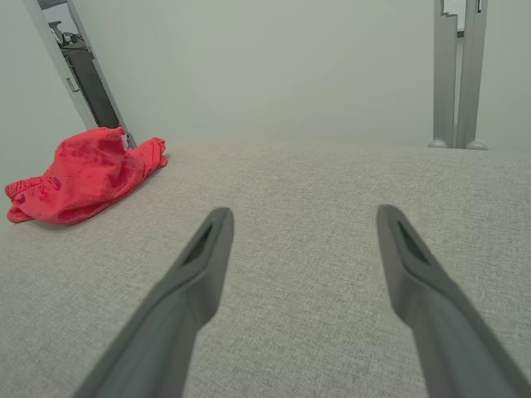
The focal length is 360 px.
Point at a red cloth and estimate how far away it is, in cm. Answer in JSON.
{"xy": [96, 172], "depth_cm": 42.7}
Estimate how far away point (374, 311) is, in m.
0.23
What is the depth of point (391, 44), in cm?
66.0
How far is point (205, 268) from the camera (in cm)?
8.3
